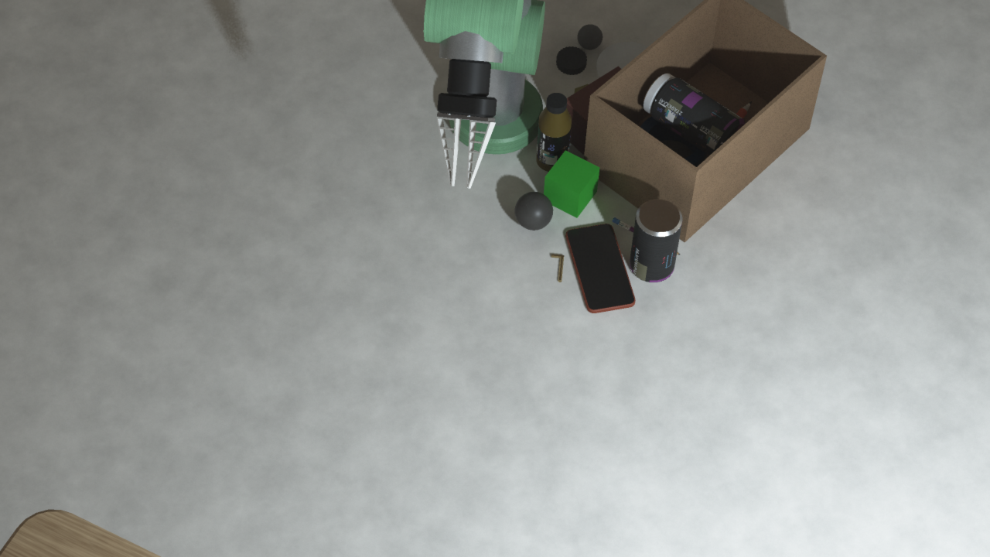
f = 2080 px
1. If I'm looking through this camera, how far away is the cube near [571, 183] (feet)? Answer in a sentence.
It's roughly 10.0 feet from the lens.
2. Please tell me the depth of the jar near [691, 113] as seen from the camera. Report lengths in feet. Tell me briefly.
About 10.0 feet from the camera.
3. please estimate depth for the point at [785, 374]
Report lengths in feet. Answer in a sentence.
It's roughly 9.6 feet from the lens.
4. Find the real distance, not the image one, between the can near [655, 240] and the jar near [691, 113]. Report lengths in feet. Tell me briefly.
~0.8 feet
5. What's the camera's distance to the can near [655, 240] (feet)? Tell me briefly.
Maybe 9.6 feet.
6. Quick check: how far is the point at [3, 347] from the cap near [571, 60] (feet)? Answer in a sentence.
The distance is about 3.2 feet.
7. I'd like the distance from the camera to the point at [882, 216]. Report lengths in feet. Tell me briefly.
Around 10.2 feet.
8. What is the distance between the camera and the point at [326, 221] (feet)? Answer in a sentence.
The point at [326, 221] sits about 10.1 feet away.
